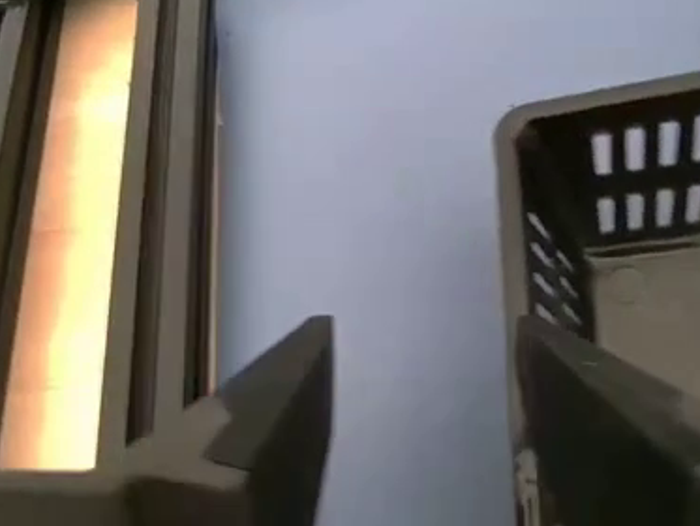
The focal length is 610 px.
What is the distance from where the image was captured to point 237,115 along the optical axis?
0.187m

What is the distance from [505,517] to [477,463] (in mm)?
13

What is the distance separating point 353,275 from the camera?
16.5 centimetres

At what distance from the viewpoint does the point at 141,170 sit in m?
0.162

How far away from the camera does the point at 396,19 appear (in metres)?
0.198

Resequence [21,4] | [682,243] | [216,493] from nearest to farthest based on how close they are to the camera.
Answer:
1. [216,493]
2. [682,243]
3. [21,4]

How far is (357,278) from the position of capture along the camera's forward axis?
16.4cm

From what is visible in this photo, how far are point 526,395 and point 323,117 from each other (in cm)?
11.5

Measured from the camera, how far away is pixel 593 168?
0.138 m

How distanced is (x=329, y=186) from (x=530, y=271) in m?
0.076

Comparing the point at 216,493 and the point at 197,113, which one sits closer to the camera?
the point at 216,493

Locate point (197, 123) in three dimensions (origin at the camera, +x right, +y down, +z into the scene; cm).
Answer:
(-4.2, -3.9, 16.8)

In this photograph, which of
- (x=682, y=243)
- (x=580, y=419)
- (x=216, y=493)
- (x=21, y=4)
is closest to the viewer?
(x=216, y=493)

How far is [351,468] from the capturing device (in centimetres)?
14.8

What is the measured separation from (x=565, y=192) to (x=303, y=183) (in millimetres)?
74

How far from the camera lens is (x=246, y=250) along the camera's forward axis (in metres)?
0.171

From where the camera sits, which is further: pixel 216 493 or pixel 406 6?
pixel 406 6

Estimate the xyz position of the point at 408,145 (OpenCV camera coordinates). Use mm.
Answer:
(17, -35, 178)

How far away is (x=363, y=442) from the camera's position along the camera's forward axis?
150 mm

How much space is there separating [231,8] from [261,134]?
5.3 cm

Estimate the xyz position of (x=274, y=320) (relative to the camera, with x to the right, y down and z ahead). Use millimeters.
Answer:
(-20, 15, 163)

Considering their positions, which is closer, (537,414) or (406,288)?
(537,414)

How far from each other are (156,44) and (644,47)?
0.151 m
